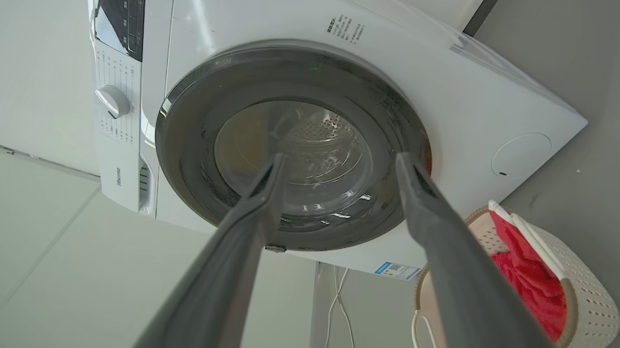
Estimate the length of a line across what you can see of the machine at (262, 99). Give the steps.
Actual size ≈ 83.2 cm
Opposite edges: (95, 60), (541, 165)
Apparent size = √((541 - 95)² + (165 - 60)²) = 458 px
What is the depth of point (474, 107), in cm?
46.8
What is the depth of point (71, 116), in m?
1.22
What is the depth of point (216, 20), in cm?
38.4
